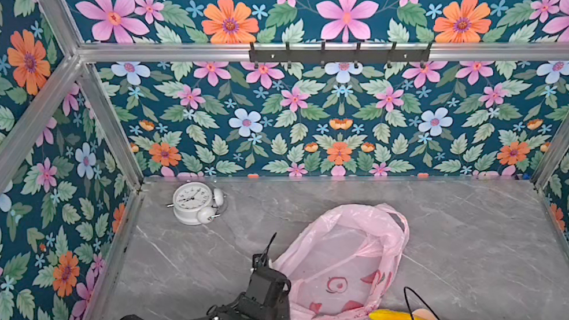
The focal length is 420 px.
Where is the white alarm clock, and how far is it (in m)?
(194, 203), 1.119 m
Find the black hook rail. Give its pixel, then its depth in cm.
(323, 56), 94.0 cm
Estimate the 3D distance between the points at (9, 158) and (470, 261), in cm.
99.3
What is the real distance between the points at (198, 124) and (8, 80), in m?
0.427
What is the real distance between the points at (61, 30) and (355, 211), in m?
0.745
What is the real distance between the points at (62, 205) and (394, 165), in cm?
85.7
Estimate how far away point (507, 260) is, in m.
1.067
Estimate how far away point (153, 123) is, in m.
1.115
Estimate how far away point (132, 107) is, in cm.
108.1
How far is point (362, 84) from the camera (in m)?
1.041
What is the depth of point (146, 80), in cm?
101.7
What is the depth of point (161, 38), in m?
0.937
